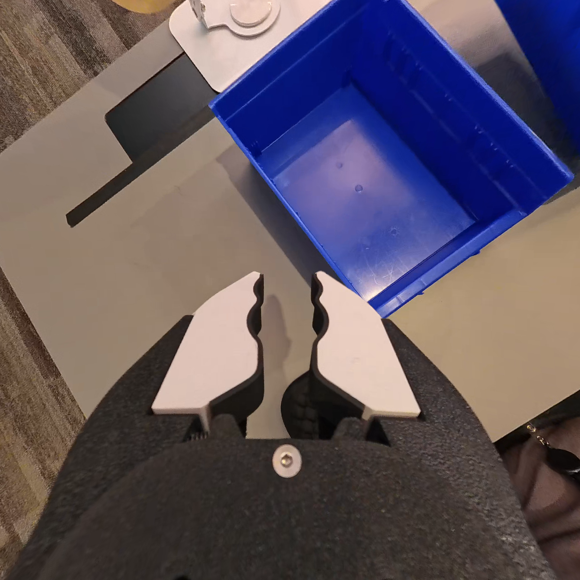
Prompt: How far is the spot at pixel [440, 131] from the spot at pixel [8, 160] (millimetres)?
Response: 645 millimeters

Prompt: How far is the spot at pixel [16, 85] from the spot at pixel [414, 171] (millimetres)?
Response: 2081 millimeters

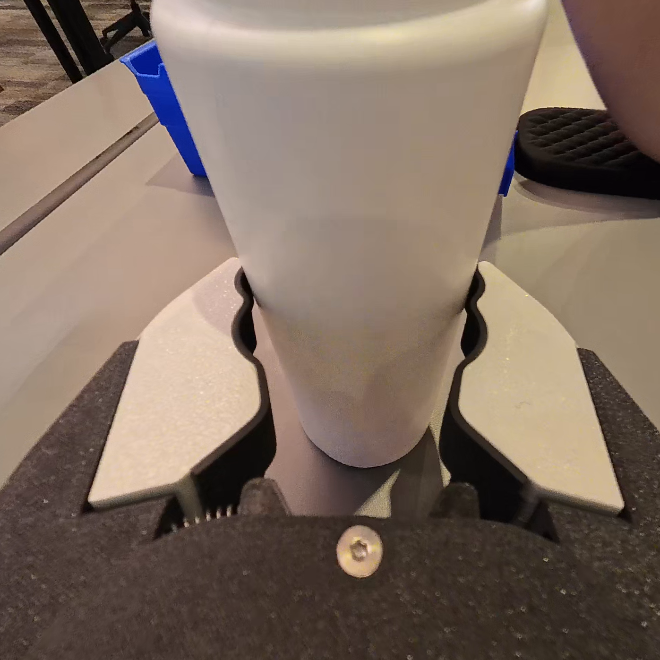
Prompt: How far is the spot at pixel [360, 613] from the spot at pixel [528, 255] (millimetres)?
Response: 274 millimeters

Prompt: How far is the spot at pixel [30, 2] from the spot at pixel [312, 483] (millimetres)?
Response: 2053 millimeters

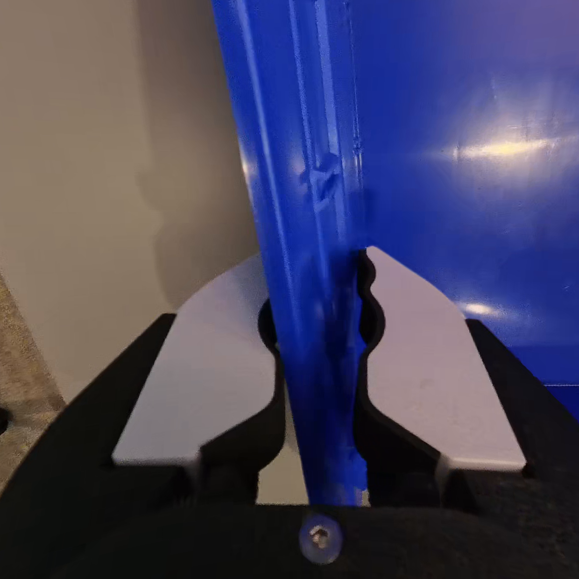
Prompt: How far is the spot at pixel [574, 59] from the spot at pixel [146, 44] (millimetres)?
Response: 162 millimeters

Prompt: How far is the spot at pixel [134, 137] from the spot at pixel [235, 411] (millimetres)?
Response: 146 millimeters

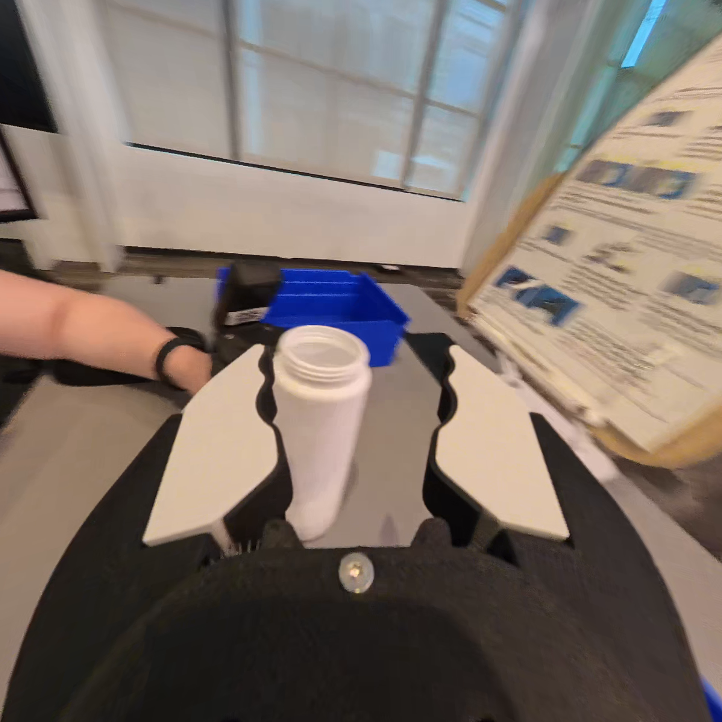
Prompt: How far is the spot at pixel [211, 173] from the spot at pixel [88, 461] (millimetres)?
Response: 2725 millimeters

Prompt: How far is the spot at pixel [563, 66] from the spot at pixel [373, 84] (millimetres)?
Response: 1512 millimeters

